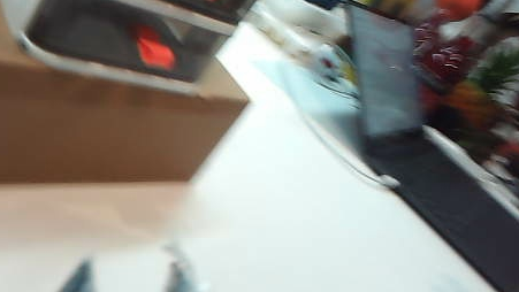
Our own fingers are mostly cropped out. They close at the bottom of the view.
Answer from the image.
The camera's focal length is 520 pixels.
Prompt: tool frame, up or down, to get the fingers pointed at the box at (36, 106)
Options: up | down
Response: down

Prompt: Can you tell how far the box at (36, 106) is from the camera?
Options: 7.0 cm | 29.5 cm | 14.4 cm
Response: 29.5 cm

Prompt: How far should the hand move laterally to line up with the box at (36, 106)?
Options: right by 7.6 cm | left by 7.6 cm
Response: left by 7.6 cm

